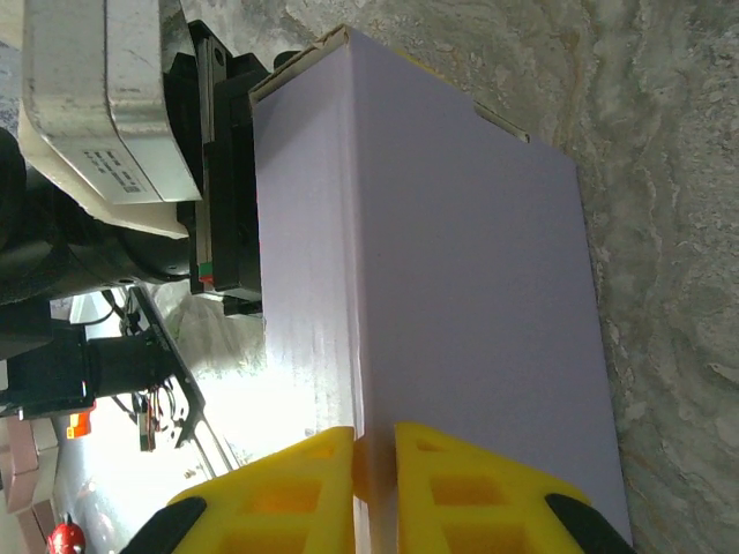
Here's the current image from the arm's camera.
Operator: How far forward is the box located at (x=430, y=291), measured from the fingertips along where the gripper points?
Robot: approx. 3.1 centimeters
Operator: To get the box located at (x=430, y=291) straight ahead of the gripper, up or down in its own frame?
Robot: up
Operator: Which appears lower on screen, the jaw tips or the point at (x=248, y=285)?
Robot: the jaw tips
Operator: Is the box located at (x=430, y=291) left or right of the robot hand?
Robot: right
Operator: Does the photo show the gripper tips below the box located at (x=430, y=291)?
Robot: yes
